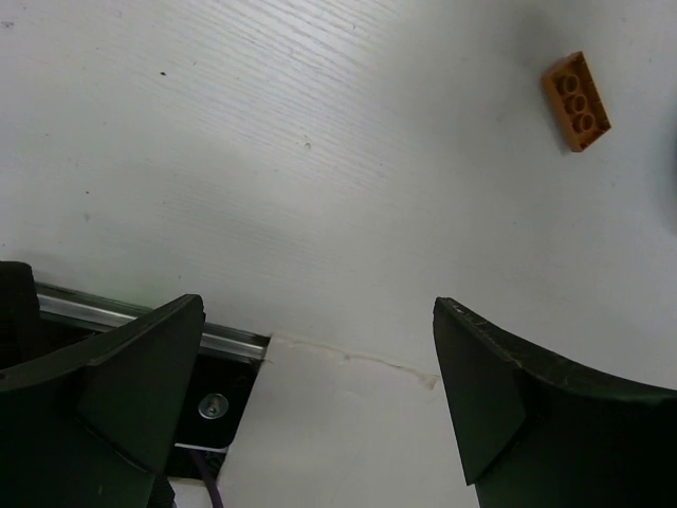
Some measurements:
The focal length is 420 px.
**how far left-right is the orange lego relative to the hand
1. 179 mm left 2. 179 mm right**
2.

**Would the orange lego remain out ahead of the end effector after it moves 340 mm forward?
1. Yes 2. No**
2.

